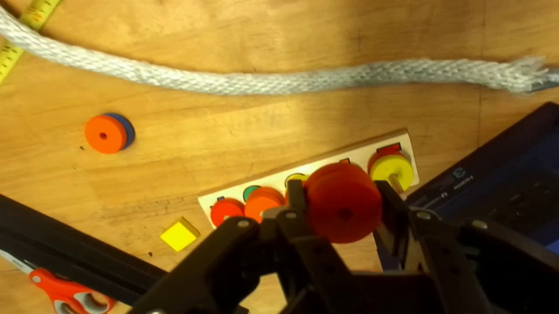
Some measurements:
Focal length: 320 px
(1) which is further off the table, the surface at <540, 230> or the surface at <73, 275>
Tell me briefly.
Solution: It's the surface at <540, 230>.
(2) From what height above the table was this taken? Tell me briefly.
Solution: It's 287 millimeters up.
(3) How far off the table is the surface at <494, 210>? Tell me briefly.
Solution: It's 54 millimeters up.
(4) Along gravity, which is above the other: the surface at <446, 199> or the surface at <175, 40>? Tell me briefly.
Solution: The surface at <446, 199> is higher.
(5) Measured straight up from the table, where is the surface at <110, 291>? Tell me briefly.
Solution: Its height is 25 millimeters.
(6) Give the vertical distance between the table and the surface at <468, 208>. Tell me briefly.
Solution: It's 46 millimeters up.
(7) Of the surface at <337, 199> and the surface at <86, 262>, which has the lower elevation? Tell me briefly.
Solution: The surface at <86, 262> is lower.
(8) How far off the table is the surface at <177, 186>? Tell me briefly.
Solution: Its height is 0 millimeters.
